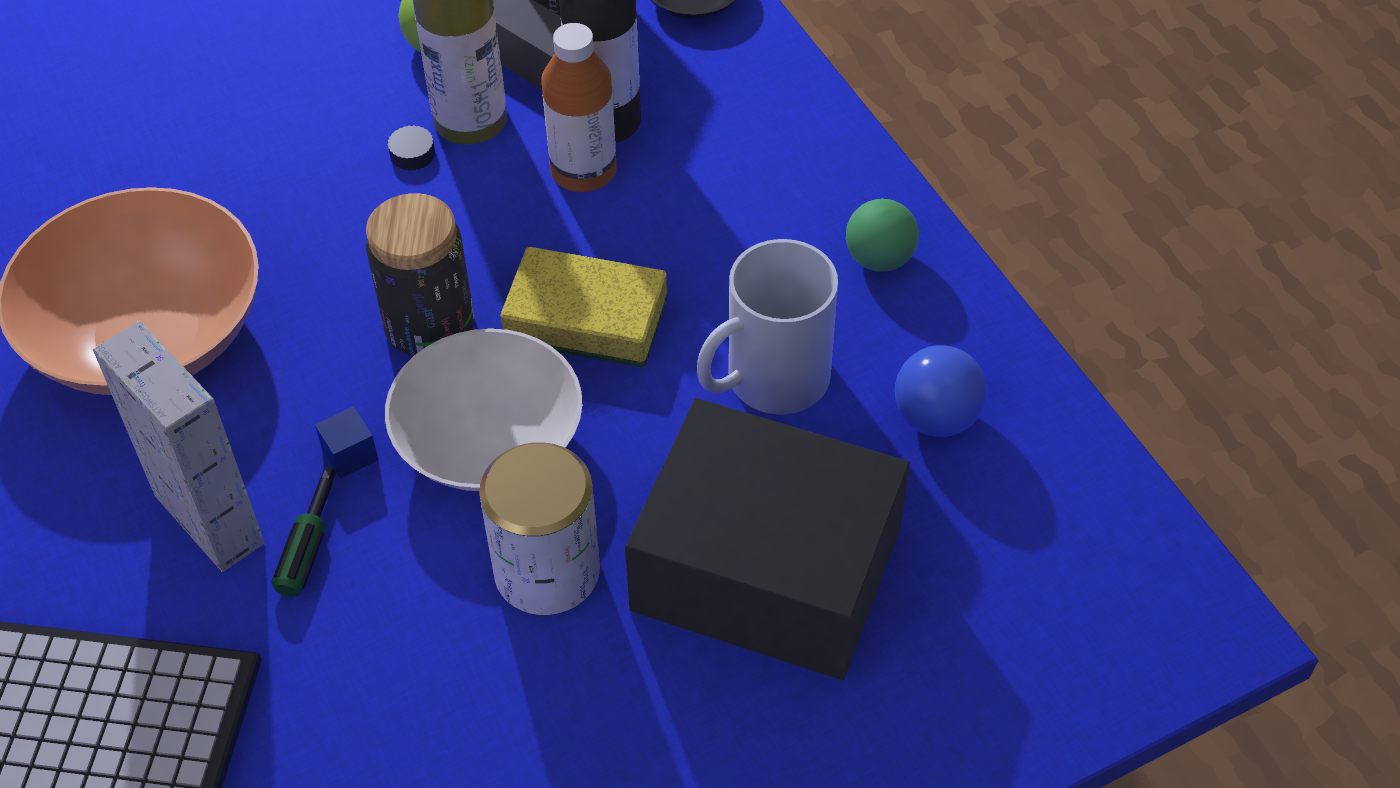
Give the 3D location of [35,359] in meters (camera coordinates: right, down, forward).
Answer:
(-0.490, -0.025, 1.406)

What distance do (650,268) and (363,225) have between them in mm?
247

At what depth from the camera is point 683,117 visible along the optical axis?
5.262 ft

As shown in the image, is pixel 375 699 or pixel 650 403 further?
pixel 650 403

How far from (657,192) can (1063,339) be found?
1.14 metres

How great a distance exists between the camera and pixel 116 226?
148.7cm

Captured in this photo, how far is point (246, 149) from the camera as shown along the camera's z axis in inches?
62.42

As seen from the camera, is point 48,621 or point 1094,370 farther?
point 1094,370

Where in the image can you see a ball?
(882, 235)

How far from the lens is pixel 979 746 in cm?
125.5

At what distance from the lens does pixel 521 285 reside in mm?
1452

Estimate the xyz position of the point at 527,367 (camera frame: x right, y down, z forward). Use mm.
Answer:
(-128, -20, 1418)

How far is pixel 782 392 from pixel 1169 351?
1.29m

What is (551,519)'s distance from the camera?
4.046ft

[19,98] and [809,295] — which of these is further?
[19,98]

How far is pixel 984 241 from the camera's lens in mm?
2671

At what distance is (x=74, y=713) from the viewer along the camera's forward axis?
125.6 cm

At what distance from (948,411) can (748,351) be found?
149 millimetres

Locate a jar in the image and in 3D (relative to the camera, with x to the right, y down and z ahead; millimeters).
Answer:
(418, 271), at (-203, -88, 1372)
